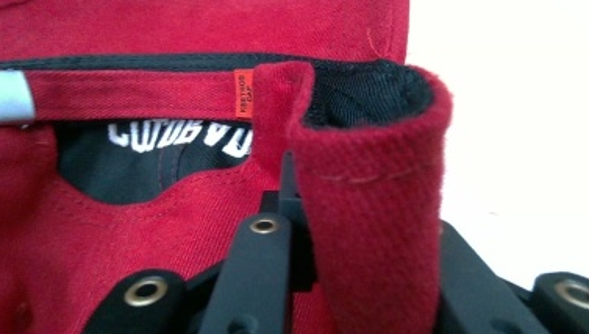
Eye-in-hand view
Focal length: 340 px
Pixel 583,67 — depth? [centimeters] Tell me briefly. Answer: Looks like 12.8 centimeters.
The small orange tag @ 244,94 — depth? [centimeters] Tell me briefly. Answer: Looks like 12.2 centimeters.
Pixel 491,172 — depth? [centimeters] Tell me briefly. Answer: Looks like 11.6 centimeters.
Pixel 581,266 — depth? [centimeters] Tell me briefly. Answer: Looks like 9.7 centimeters.
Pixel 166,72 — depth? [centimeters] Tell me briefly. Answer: Looks like 12.3 centimeters.
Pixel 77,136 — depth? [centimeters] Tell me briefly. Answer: Looks like 13.7 centimeters.
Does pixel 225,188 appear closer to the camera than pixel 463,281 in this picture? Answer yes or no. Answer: No
